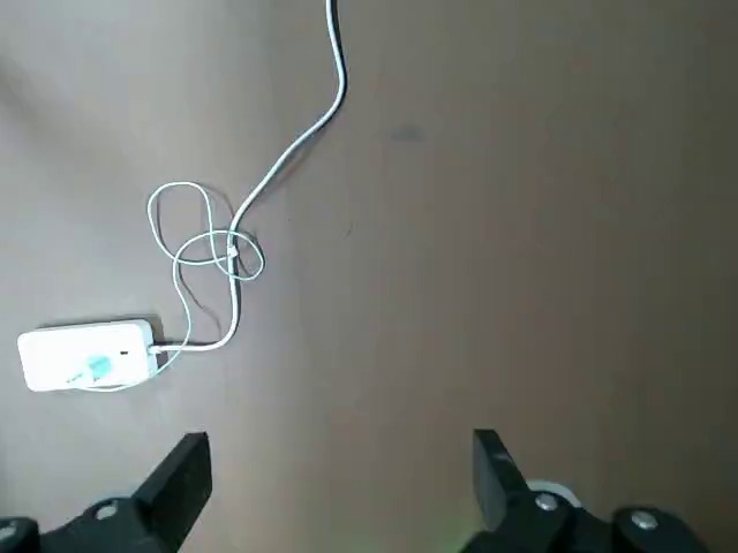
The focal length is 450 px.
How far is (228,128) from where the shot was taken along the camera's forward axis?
60.8 centimetres

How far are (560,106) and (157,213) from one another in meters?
0.574

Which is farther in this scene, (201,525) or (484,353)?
(201,525)

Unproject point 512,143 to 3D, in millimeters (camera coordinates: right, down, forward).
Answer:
(192, -183, 602)

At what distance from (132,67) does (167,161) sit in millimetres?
132

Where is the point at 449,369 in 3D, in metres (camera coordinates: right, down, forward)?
(0.114, 0.132, 0.650)

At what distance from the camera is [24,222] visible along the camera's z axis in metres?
0.633

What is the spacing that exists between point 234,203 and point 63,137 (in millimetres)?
253

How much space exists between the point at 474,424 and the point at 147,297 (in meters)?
0.515

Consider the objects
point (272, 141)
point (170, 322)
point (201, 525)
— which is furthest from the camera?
point (201, 525)

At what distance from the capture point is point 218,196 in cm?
62.2

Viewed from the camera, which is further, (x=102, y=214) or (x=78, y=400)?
(x=78, y=400)

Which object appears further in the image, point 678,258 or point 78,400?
point 78,400

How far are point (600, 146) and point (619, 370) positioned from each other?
0.319 m

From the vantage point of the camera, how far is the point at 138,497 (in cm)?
10.7

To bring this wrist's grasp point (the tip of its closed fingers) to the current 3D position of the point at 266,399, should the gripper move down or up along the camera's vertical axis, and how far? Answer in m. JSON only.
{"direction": "down", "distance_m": 0.125}

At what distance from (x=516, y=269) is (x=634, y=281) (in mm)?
169

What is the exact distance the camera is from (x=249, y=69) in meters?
0.597

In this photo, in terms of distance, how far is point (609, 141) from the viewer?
59.8 centimetres

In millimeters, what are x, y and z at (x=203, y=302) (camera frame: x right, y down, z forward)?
(-241, 35, 644)

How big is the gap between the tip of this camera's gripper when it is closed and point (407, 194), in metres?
0.494

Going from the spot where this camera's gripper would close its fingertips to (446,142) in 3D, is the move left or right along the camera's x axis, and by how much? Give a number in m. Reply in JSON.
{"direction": "right", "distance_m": 0.112}

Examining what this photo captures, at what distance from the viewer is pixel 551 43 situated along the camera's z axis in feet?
1.911

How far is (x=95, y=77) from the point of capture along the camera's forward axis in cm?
60.3

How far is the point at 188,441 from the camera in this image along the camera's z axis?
133 millimetres

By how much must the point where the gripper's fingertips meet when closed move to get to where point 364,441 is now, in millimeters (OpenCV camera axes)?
(0, 191, 514)

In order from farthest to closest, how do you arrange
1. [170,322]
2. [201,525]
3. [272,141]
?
[201,525], [170,322], [272,141]
